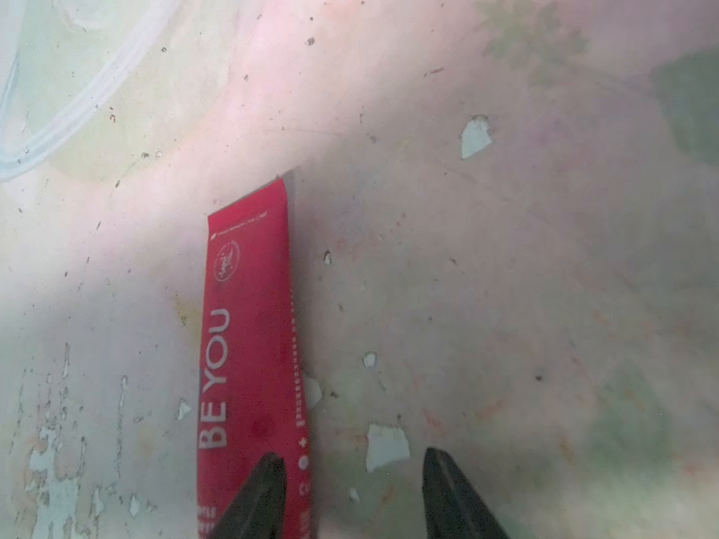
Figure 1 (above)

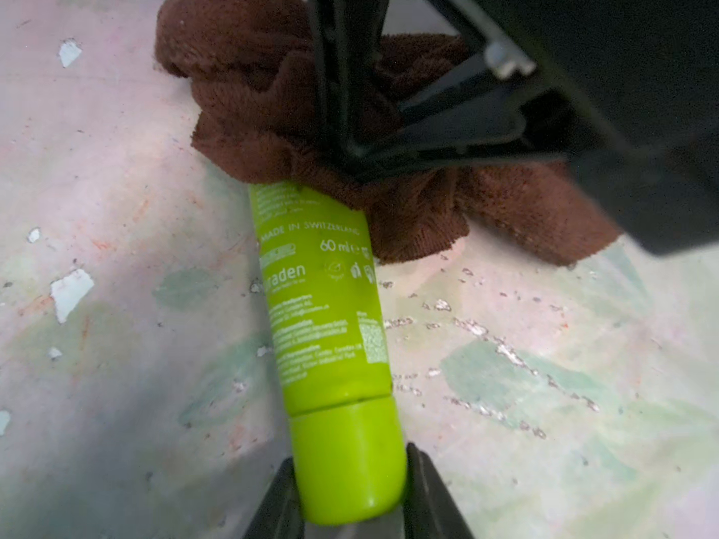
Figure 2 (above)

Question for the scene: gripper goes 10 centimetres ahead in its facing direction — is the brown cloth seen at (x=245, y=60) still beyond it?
No
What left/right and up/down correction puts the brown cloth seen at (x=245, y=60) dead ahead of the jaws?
3.1 centimetres to the left, then 9.2 centimetres up
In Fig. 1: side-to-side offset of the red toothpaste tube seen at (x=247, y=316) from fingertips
3.7 centimetres to the left
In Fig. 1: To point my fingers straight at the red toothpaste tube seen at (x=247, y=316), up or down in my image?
Up
